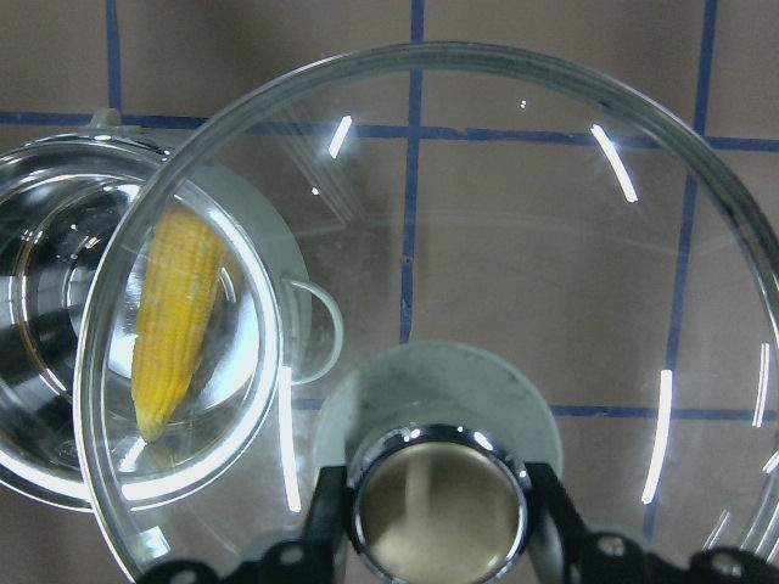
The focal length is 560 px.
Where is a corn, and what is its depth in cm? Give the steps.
Position in the image: (185, 252)
Opposite edges: (138, 319), (205, 331)
Apparent size = √((205 - 138)² + (331 - 319)²) = 68 px
Real size ≈ 4.5 cm
Distance from the camera = focal length × real size / apparent size = 560 × 4.5 / 68 = 37.1 cm
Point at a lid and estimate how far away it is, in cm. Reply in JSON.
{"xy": [493, 203], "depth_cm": 47.5}
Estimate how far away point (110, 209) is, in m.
0.423
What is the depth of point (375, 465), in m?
0.135
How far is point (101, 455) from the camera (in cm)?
20.1
